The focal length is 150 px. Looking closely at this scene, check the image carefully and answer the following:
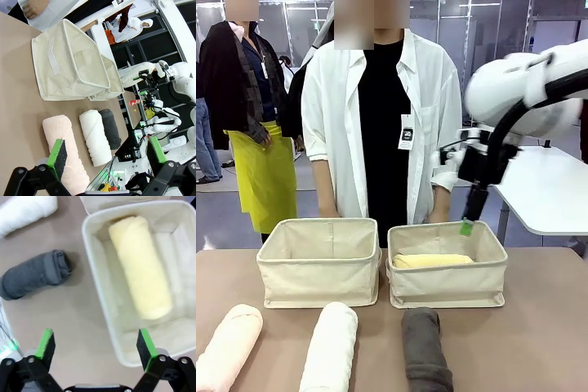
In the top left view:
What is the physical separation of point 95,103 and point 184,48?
12.436 ft

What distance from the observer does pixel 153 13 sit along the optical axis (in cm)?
365.6

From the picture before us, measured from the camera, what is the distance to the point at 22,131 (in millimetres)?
310

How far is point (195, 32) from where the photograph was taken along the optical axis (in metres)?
3.218

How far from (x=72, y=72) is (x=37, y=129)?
17.3 centimetres

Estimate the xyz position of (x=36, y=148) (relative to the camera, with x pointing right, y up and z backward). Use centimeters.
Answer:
(-15.3, -12.4, -33.1)

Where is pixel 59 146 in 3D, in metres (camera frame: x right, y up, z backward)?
(-0.036, -0.044, -0.129)

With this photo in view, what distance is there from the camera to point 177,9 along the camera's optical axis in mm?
3338

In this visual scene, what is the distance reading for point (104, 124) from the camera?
69.6 cm

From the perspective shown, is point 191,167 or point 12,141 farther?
point 12,141

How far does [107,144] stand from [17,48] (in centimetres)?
45.4

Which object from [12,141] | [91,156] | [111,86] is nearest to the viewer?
[12,141]

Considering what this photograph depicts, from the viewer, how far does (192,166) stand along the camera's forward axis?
8.7cm

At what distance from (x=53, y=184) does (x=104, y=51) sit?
4.616 feet

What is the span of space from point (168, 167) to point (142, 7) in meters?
4.683

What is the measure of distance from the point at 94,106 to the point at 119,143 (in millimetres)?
225

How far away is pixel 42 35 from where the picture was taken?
0.423 meters

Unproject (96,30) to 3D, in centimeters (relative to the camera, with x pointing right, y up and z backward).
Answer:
(-2.3, 65.1, -133.8)

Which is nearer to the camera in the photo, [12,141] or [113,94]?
[12,141]

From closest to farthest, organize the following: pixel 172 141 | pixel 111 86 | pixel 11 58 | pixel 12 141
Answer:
pixel 12 141 → pixel 11 58 → pixel 111 86 → pixel 172 141

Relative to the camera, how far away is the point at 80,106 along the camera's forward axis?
2.001ft

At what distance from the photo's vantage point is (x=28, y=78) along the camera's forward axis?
1.263 feet

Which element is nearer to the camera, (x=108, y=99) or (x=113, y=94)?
(x=113, y=94)
